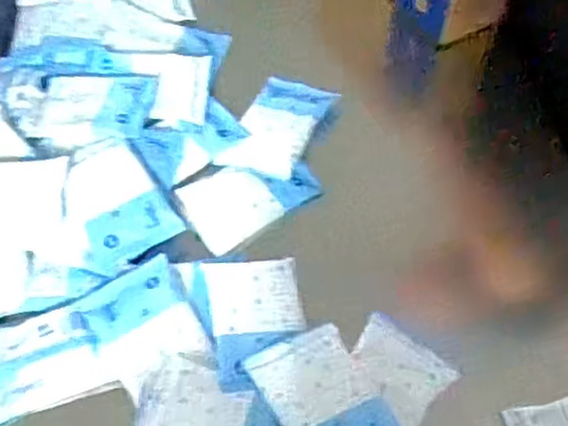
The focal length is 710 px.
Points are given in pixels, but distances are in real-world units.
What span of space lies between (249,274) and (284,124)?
20.0 cm

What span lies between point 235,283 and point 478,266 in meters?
0.51

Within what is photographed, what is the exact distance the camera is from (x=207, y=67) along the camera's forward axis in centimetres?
80.7

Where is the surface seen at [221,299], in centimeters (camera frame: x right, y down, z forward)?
(-5.7, 7.9, 64.2)

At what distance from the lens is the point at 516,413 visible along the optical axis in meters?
0.60

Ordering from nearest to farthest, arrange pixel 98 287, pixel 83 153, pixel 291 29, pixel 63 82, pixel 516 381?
pixel 98 287 → pixel 83 153 → pixel 63 82 → pixel 516 381 → pixel 291 29

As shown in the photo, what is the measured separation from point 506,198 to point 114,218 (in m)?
0.56

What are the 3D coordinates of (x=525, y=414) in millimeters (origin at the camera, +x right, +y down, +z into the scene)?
(202, 169, 599)

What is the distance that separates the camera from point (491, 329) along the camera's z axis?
1033mm

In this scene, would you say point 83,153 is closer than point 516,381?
Yes

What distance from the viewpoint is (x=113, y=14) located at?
2.838 feet

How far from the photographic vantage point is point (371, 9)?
1084 millimetres

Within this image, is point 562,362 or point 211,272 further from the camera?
point 562,362

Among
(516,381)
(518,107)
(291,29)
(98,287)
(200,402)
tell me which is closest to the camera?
(200,402)

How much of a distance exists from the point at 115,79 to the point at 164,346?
32.6cm

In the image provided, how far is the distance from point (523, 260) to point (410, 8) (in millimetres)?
381

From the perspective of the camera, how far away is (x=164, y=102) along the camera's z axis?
0.78 metres

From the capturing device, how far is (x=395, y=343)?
2.045 ft

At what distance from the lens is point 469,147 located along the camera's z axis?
0.98 m

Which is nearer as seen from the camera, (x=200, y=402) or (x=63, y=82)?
(x=200, y=402)

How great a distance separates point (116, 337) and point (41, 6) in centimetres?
47.0

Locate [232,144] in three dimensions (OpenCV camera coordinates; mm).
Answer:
(-55, -73, 758)

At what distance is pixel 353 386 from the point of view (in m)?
0.59
